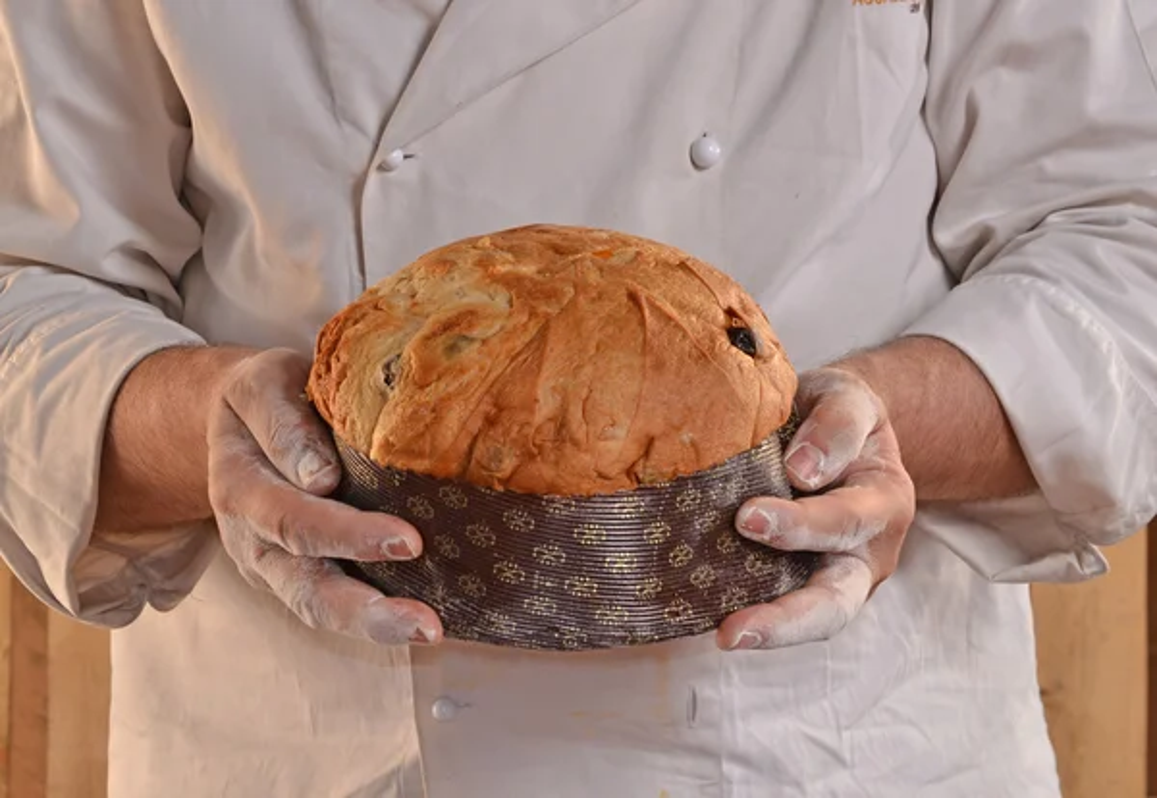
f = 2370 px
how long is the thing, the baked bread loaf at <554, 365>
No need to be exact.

20 centimeters

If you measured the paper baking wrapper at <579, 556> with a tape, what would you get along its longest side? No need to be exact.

20 centimeters

